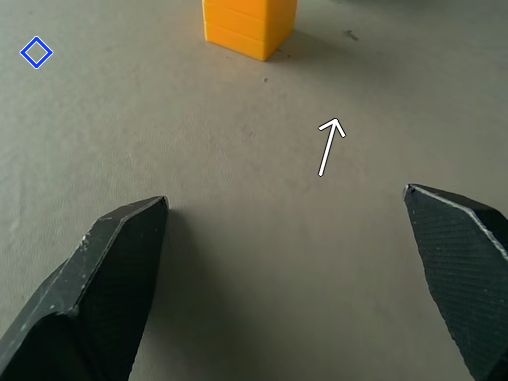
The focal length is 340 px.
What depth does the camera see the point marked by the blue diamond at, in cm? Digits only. 14.7
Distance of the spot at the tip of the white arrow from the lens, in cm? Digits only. 13.1
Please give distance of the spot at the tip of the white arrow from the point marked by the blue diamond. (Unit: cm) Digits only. 13.3
